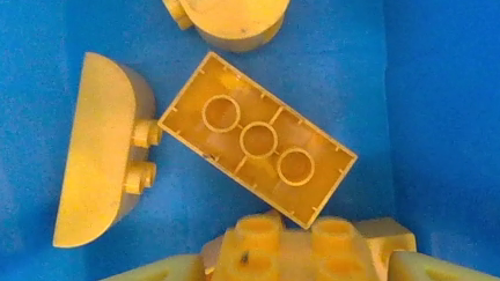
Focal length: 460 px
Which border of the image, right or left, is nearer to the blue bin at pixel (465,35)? right
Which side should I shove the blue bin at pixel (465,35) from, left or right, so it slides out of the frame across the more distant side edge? right
